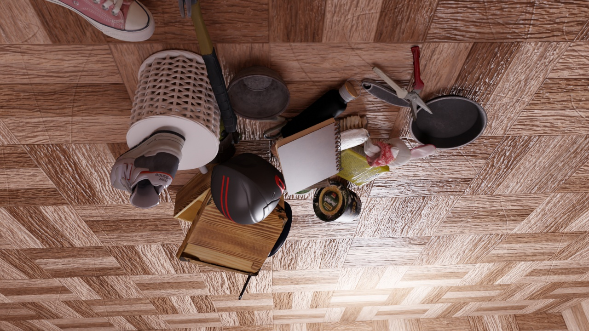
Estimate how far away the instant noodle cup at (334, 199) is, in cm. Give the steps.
Edges: (312, 202), (361, 202)
Physical span across the line of sight ≈ 15.8 cm
Apparent span = 361 - 312 = 49 px
Focal length ≈ 420 px
Depth = focal length · physical span / apparent span = 420 · 15.8 / 49 = 135.4 cm
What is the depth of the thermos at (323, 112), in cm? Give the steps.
Edges: (283, 138), (353, 85)
Physical span across the line of sight ≈ 21.4 cm
Apparent span = √((353 - 283)² + (138 - 85)²) = 88 px
Depth = focal length · physical span / apparent span = 420 · 21.4 / 88 = 102.1 cm
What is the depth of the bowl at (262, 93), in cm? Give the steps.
Edges: (227, 93), (289, 93)
Physical span across the line of sight ≈ 13.9 cm
Apparent span = 289 - 227 = 62 px
Depth = focal length · physical span / apparent span = 420 · 13.9 / 62 = 94.2 cm
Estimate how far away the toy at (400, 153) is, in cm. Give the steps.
Edges: (363, 150), (436, 150)
Physical span across the line of sight ≈ 19.4 cm
Apparent span = 436 - 363 = 73 px
Depth = focal length · physical span / apparent span = 420 · 19.4 / 73 = 111.6 cm
